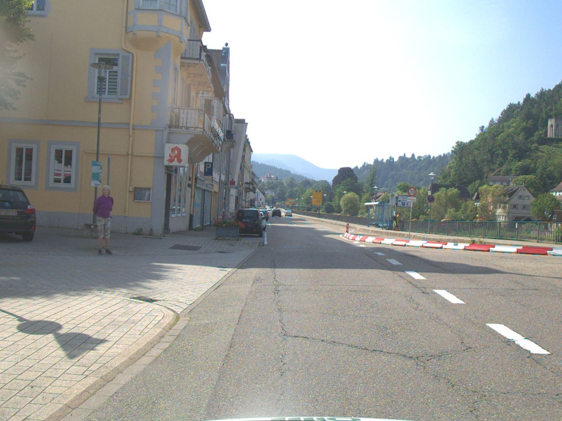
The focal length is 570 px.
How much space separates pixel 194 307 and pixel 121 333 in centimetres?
195

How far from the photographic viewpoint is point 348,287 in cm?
1066

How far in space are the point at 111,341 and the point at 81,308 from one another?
6.65 feet

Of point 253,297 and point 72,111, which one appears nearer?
point 253,297

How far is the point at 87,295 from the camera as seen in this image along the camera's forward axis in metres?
9.17

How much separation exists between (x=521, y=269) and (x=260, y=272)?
20.9 feet

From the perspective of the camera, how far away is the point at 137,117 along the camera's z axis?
2218 cm

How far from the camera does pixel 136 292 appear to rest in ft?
32.2

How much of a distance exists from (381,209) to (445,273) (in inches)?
1821

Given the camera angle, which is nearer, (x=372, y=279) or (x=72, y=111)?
(x=372, y=279)

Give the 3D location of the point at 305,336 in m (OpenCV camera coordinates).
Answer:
(0.29, 1.41, 6.62)

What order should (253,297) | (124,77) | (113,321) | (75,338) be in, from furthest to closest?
1. (124,77)
2. (253,297)
3. (113,321)
4. (75,338)

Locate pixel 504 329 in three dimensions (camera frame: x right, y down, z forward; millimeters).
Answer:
(2829, 1445, 7166)

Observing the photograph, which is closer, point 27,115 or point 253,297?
point 253,297

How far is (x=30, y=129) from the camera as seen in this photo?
22.5 meters

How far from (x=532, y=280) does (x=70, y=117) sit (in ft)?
58.4

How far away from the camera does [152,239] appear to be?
20.6 metres

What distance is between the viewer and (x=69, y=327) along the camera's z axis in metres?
6.70

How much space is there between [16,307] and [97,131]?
15.7 m

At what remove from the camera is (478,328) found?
716cm

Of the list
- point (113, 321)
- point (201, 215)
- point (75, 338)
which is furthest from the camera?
point (201, 215)

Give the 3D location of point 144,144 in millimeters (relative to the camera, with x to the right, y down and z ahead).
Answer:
(-5345, -2457, 22197)

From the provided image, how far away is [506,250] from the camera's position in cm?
2102
